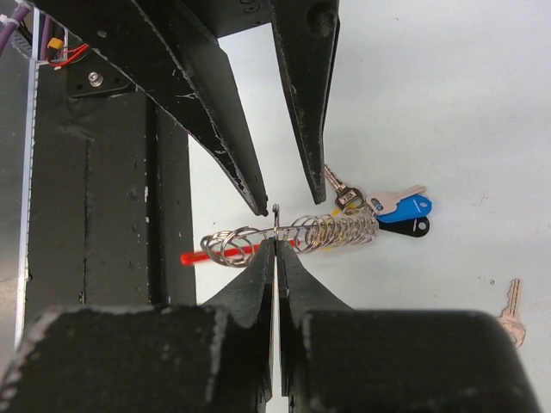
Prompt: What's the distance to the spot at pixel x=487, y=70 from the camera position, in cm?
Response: Around 30.6 centimeters

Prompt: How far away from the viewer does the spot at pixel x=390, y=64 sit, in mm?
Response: Around 317 millimeters

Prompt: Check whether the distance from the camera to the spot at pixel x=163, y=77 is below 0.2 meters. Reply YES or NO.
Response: YES

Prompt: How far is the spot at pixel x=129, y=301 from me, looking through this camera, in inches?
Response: Around 11.7 inches

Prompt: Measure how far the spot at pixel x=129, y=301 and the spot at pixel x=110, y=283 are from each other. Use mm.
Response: Around 25 millimeters

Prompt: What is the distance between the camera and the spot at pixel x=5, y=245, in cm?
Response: Around 32.0 centimeters

